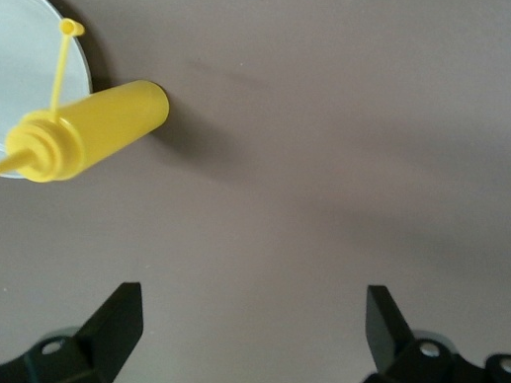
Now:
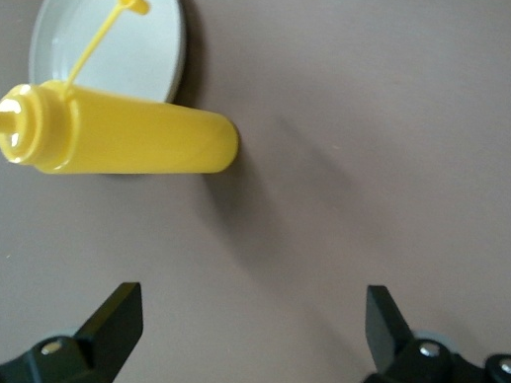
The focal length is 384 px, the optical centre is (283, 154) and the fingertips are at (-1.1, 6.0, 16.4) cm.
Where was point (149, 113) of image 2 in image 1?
[105, 103]
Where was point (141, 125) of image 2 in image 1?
[108, 115]
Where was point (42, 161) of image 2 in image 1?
[67, 171]
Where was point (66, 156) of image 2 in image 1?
[80, 161]
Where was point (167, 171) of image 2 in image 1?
[131, 141]
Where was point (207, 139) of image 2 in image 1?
[147, 104]
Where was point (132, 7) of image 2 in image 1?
[76, 33]
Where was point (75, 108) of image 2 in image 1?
[66, 123]
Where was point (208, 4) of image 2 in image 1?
out of view
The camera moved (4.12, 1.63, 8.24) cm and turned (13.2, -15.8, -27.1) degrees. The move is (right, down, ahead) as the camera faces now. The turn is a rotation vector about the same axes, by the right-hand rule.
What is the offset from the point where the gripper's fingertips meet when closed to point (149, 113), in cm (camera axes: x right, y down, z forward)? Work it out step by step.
Same point in image 1: (105, 103)
Lens distortion: small
Corrected for the turn = (105, 103) rotated by (-13.2, 15.8, 27.1) degrees = (239, 145)
Parallax in x = 239 − 149 = 90 px
Pixels from centre = 239 − 283 = -44 px
Depth = (focal length × move right − pixels from centre × move ahead) / parallax = (384 × 4.12 − (-44) × 8.24) / 90 = (1582.08 − (-362.56)) / 90 = 1944.64 / 90 = 21.6 cm
Right of the camera = (x − centre x) × depth / focal length = (149 − 283) × 21.6 / 384 = -7.5 cm
Down from the camera = (y − centre y) × depth / focal length = (113 − 154) × 21.6 / 384 = -2.3 cm
From the fingertips = (right, down, depth) − fingertips = (-7.5, -2.3, 21.6) − (-1.1, 6.0, 16.4) = (-6.4, -8.3, 5.2) cm
Between the fingers? no
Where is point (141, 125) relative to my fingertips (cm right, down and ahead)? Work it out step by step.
Same point in image 1: (108, 115)
Lens distortion: small
Corrected for the turn = (108, 115) rotated by (-13.2, 15.8, 27.1) degrees = (236, 155)
Parallax in x = 236 − 141 = 95 px
Pixels from centre = 236 − 283 = -47 px
Depth = (focal length × move right − pixels from centre × move ahead) / parallax = (384 × 4.12 − (-47) × 8.24) / 95 = (1582.08 − (-387.28)) / 95 = 1969.36 / 95 = 20.7 cm
Right of the camera = (x − centre x) × depth / focal length = (141 − 283) × 20.7 / 384 = -7.7 cm
Down from the camera = (y − centre y) × depth / focal length = (125 − 154) × 20.7 / 384 = -1.6 cm
From the fingertips = (right, down, depth) − fingertips = (-7.7, -1.6, 20.7) − (-1.1, 6.0, 16.4) = (-6.6, -7.6, 4.3) cm
Between the fingers? no
